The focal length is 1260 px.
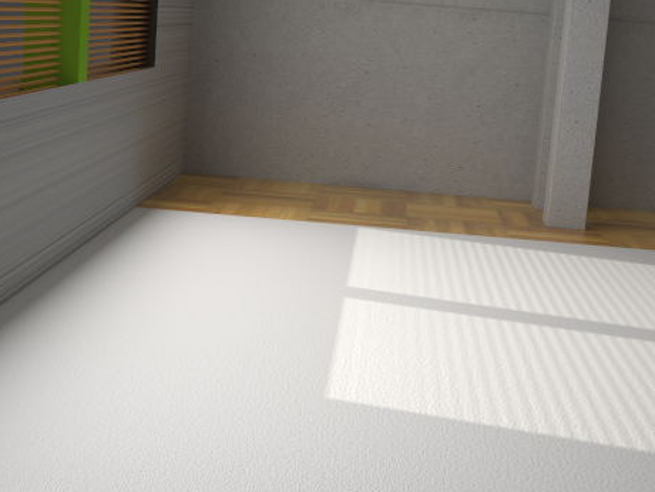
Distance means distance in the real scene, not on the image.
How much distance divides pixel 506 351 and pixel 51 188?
5.76ft

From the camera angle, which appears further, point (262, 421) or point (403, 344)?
point (403, 344)

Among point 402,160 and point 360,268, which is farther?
point 402,160

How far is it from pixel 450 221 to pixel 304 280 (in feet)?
5.94

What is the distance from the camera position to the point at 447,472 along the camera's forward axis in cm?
287

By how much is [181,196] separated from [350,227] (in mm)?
1055

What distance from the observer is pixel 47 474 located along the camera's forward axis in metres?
2.70

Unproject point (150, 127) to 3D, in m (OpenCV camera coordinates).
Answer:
(-0.89, -0.59, 6.34)

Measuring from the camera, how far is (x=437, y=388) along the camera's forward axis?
138 inches

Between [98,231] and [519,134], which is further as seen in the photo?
[519,134]

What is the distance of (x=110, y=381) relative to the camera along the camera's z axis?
337 cm

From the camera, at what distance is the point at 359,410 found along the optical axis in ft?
10.8

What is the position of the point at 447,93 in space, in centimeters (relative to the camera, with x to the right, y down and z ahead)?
(70, -89, 733)

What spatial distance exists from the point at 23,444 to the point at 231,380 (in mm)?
731

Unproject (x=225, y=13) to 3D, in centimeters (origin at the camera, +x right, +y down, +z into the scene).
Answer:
(-59, -135, 732)

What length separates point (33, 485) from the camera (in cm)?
263

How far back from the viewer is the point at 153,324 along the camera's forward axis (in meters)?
3.98

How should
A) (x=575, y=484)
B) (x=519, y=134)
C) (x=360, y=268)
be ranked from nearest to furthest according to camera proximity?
(x=575, y=484), (x=360, y=268), (x=519, y=134)

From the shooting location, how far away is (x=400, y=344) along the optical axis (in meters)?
3.96

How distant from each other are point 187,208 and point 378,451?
3.40 meters

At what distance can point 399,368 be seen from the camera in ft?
12.1

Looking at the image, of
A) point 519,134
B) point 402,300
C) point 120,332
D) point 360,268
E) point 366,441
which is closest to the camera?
point 366,441

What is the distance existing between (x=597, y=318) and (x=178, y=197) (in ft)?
8.95
